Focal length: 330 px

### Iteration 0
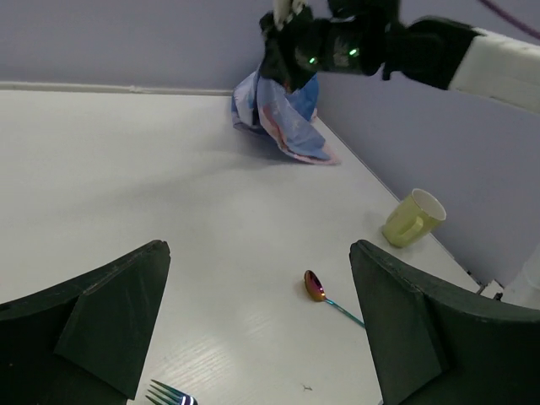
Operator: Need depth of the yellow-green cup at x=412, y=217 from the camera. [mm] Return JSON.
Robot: {"answer_mm": 635}

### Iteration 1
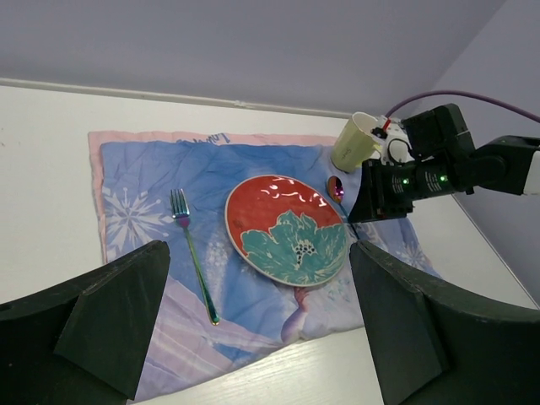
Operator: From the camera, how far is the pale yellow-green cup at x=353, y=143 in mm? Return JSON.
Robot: {"answer_mm": 660}
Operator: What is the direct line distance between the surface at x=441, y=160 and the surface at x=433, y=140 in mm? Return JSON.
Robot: {"answer_mm": 30}
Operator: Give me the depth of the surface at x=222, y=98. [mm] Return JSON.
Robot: {"answer_mm": 736}
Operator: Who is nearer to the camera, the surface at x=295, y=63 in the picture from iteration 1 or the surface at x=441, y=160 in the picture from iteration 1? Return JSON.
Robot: {"answer": "surface at x=441, y=160 in the picture from iteration 1"}
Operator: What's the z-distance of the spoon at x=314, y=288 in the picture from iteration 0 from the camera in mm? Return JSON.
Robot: {"answer_mm": 507}
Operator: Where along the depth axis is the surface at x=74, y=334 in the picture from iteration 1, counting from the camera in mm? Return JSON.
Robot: {"answer_mm": 80}
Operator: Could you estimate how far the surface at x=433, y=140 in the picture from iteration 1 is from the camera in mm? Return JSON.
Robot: {"answer_mm": 455}
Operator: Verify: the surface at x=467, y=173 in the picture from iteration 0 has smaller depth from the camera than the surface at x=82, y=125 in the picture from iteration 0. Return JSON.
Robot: {"answer": false}
